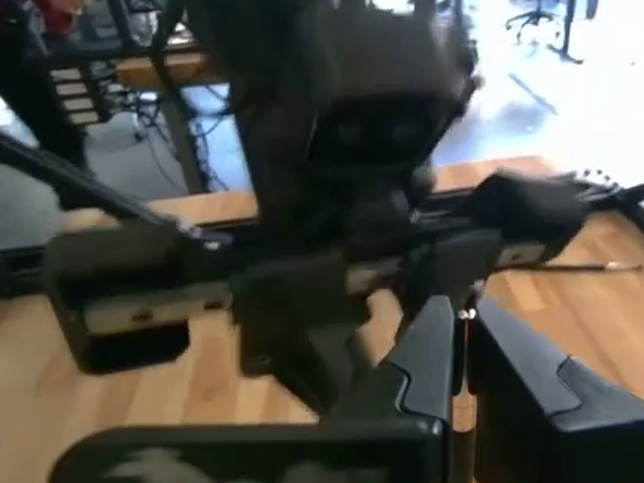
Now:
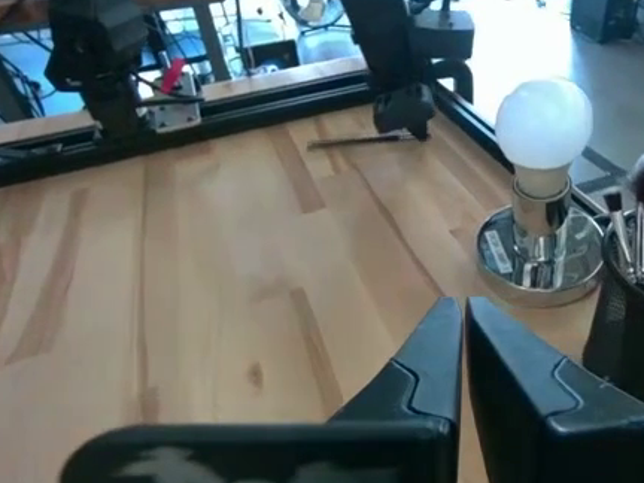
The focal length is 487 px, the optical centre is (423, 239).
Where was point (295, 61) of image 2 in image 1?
hidden
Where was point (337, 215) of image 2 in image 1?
hidden
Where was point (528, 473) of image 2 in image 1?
on the gripper
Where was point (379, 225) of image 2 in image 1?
hidden
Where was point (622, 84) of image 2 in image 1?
out of view
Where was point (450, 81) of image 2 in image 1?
out of view
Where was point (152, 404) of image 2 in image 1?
out of view
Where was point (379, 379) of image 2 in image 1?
on the gripper
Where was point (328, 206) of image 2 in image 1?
hidden
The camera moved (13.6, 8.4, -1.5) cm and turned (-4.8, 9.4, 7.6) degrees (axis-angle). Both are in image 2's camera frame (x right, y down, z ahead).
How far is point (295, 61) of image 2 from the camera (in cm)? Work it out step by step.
In image 1: hidden, so can't triangulate
Depth by eye ≈ 206.9 cm
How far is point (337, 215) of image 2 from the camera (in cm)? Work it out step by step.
In image 1: hidden, so can't triangulate
Depth by eye ≈ 45.0 cm
